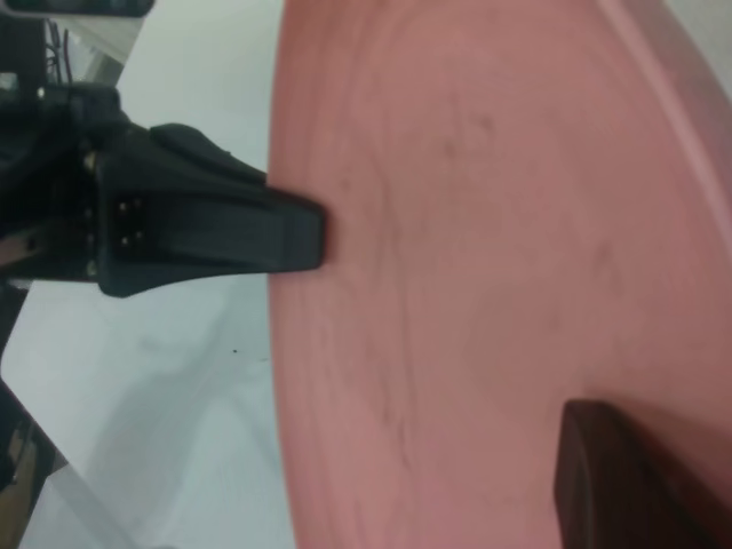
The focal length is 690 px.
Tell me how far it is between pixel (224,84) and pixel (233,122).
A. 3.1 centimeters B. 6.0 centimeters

B. 6.0 centimeters

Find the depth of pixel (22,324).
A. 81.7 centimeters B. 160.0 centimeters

A. 81.7 centimeters

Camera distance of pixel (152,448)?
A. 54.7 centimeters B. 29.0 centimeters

A. 54.7 centimeters

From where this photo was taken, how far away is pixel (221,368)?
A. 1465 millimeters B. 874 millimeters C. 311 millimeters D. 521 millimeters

D. 521 millimeters

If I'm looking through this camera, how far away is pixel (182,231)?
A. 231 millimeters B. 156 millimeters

A. 231 millimeters

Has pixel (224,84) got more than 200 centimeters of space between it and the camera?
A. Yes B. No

B. No

